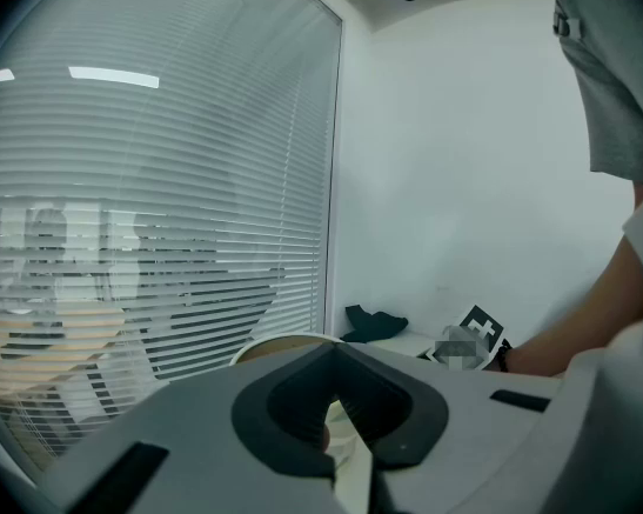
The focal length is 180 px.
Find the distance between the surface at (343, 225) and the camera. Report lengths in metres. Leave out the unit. 0.71
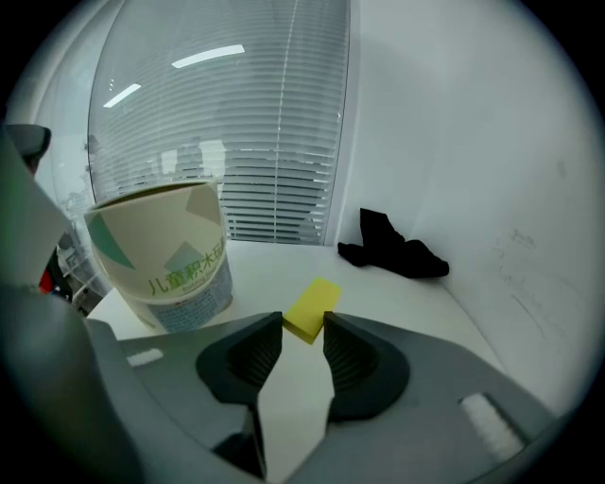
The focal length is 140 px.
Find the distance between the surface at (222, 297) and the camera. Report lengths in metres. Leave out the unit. 0.19
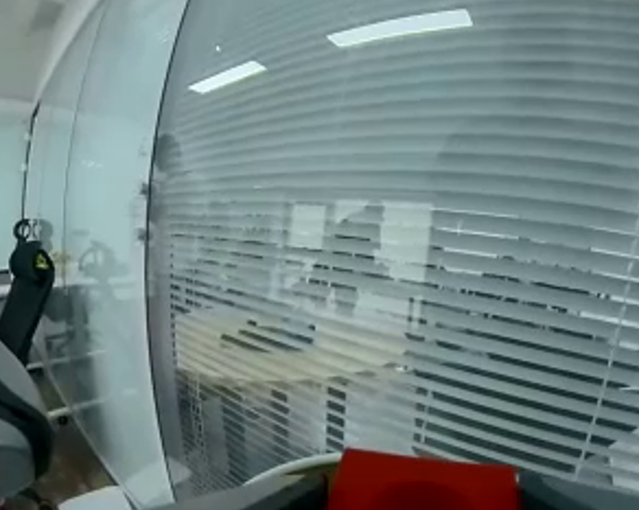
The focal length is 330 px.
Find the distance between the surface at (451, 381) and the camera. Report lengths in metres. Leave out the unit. 0.37
